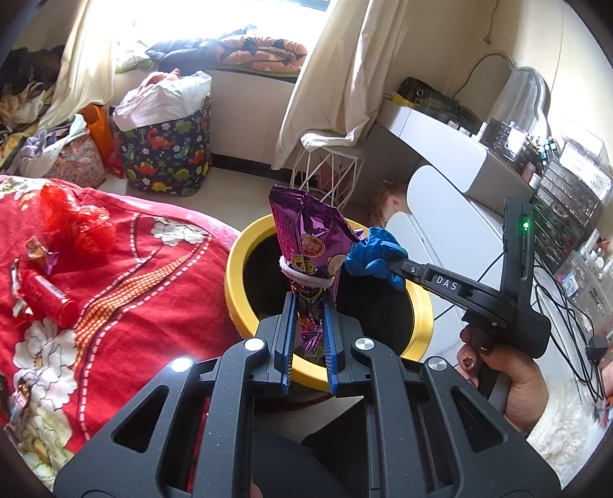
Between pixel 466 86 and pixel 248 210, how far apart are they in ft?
4.681

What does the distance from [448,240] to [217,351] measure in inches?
22.39

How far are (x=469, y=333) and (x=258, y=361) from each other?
0.171 m

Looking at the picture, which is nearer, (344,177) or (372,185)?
(344,177)

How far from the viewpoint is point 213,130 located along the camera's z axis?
4.000 feet

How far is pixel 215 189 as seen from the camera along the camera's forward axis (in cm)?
123.3

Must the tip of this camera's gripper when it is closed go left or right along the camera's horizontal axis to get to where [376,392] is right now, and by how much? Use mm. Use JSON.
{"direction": "right", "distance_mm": 20}

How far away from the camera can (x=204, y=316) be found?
216 millimetres

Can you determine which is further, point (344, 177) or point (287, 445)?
point (344, 177)

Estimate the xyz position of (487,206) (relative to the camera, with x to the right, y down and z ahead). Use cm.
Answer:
(50.9, -10.5, 51.4)

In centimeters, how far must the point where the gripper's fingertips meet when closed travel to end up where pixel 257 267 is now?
18.2

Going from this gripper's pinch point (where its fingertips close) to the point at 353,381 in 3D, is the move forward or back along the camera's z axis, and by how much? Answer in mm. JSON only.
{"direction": "back", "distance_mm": 66}

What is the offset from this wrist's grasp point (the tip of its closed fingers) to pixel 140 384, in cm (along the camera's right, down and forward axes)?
(-13.7, 8.2, 0.2)

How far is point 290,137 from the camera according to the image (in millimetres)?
1131

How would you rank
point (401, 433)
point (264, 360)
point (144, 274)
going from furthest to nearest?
point (144, 274) → point (264, 360) → point (401, 433)

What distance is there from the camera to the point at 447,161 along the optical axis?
1.853ft

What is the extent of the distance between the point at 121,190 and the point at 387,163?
1.576 metres

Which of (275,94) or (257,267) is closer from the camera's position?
(257,267)

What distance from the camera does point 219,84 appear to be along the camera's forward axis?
103.8 centimetres

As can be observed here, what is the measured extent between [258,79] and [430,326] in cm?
135.5

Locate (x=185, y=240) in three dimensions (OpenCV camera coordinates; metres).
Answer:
(-0.150, -0.004, 0.265)

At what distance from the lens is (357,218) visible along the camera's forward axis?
1.425 m

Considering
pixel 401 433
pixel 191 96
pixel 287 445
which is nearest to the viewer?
pixel 401 433

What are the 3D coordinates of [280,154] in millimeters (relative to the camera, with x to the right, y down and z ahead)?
(-138, -479, 1201)

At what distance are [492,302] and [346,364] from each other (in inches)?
4.49

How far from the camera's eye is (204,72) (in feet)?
3.149

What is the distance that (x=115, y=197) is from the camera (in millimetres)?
250
